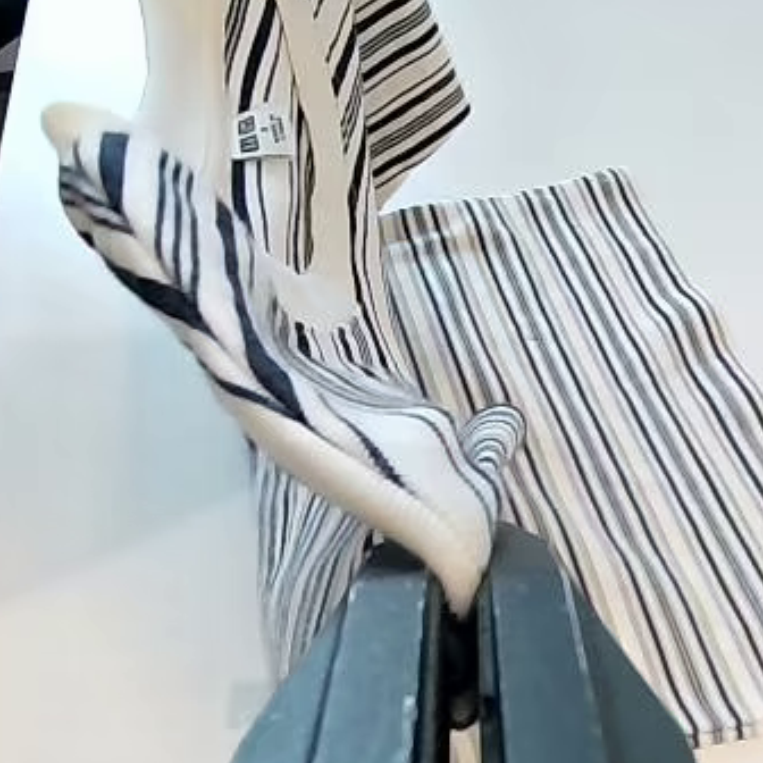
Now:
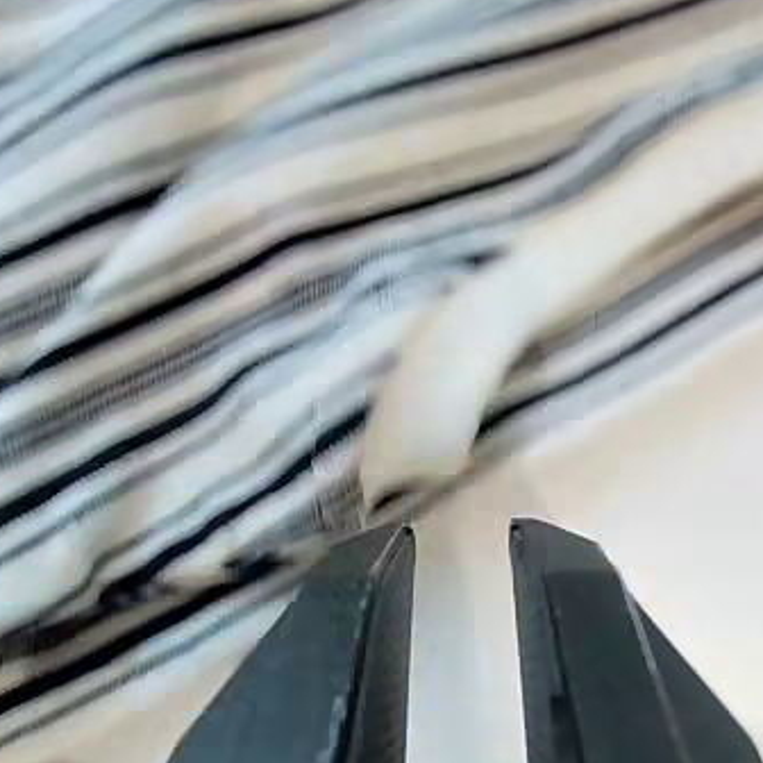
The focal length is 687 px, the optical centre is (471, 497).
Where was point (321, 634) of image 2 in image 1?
on the gripper
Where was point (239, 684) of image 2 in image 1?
on the gripper
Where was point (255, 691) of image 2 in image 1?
on the gripper
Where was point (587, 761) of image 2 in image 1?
on the gripper
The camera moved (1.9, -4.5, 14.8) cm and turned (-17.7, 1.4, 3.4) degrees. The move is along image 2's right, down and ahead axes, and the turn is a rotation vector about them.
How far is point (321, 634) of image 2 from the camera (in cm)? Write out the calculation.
Match in image 1: it moves with the camera, so can't triangulate
Depth by eye ≈ 6.8 cm
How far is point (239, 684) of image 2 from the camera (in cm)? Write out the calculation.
Match in image 1: it moves with the camera, so can't triangulate
Depth by eye ≈ 6.4 cm
